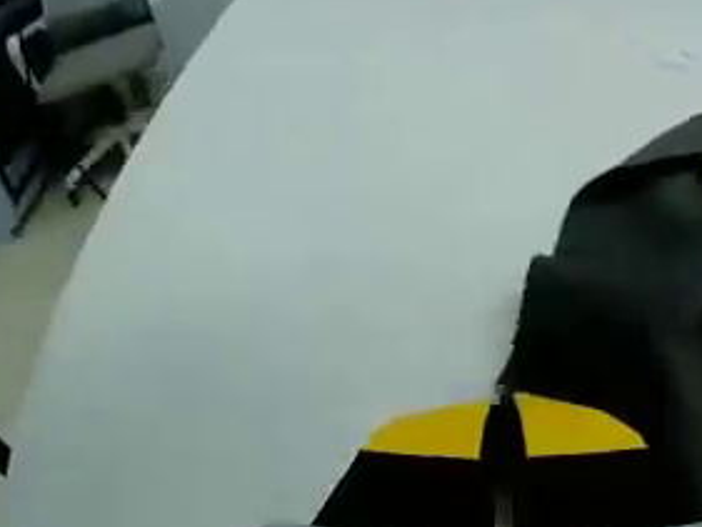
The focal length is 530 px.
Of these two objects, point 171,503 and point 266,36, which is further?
point 266,36

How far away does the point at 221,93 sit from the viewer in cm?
43.7

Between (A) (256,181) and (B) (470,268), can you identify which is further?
(A) (256,181)

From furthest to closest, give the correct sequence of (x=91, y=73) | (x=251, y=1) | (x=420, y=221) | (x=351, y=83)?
(x=91, y=73)
(x=251, y=1)
(x=351, y=83)
(x=420, y=221)

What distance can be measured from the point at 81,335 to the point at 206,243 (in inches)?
3.45

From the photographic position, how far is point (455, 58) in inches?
16.75

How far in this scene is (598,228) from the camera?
0.764 feet

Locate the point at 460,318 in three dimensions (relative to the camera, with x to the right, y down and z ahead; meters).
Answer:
(0.045, 0.023, 0.220)

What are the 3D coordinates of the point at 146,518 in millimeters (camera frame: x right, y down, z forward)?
(-82, 96, 173)

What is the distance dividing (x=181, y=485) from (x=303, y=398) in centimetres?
6.2

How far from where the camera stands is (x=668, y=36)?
418mm

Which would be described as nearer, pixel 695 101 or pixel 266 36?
pixel 695 101

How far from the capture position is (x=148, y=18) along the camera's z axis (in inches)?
67.71

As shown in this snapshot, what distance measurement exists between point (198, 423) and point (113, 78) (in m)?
1.66

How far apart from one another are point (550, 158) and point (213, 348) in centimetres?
21.5

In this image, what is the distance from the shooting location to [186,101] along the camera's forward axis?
43.7 centimetres

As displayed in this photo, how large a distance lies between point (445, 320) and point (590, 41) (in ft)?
1.16

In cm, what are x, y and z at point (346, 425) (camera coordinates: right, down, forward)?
(-0.4, 6.0, 19.3)

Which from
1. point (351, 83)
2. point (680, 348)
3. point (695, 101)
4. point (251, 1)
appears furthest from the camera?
point (251, 1)

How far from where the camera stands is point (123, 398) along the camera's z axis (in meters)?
0.22

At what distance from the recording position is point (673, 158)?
0.24 metres

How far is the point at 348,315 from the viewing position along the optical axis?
23.2cm

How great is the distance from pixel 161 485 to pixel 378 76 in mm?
345
